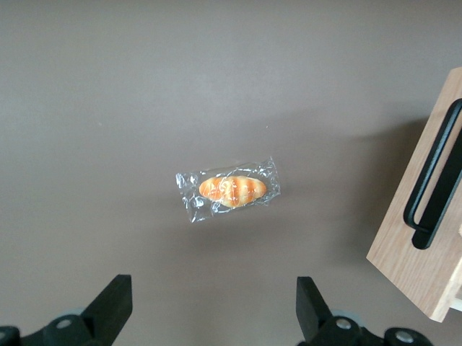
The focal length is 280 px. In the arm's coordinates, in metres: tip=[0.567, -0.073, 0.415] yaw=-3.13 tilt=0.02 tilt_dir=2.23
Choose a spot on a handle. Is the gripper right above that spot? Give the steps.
Handle: at (450, 178)
Where the gripper would land: (222, 165)
Gap right in the image: about 0.270 m
Gap up in the image: about 0.018 m (measured parallel to the ground, though from here the point appears below the landing spot)
Image right, in the arm's axes = (cos(yaw), sin(yaw)) = (cos(-3.13), sin(-3.13)) = (-1.000, -0.012)
Image up, in the arm's axes = (-sin(yaw), cos(yaw)) = (0.012, -1.000)
Move = gap right * image right + gap up * image up = 0.270 * (-1.000, -0.012) + 0.018 * (0.012, -1.000) = (-0.270, -0.021) m
Target = tip + move = (0.567, -0.073) + (-0.270, -0.021) = (0.297, -0.094) m
Length of the move = sqrt((-0.270)^2 + (-0.021)^2) = 0.271 m
Lined up (within 0.02 m)? 0.271 >= 0.02, so no
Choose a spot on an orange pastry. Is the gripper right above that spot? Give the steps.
Orange pastry: at (233, 191)
Where the gripper would land: (222, 165)
Gap right in the image: about 0.021 m
Gap up in the image: about -0.046 m
Image right, in the arm's axes = (cos(yaw), sin(yaw)) = (cos(-3.13), sin(-3.13)) = (-1.000, -0.012)
Image up, in the arm's axes = (-sin(yaw), cos(yaw)) = (0.012, -1.000)
Move = gap right * image right + gap up * image up = 0.021 * (-1.000, -0.012) + (-0.046) * (0.012, -1.000) = (-0.022, 0.046) m
Target = tip + move = (0.567, -0.073) + (-0.022, 0.046) = (0.545, -0.027) m
Length of the move = sqrt((-0.022)^2 + 0.046^2) = 0.051 m
Lined up (within 0.02 m)? 0.051 >= 0.02, so no
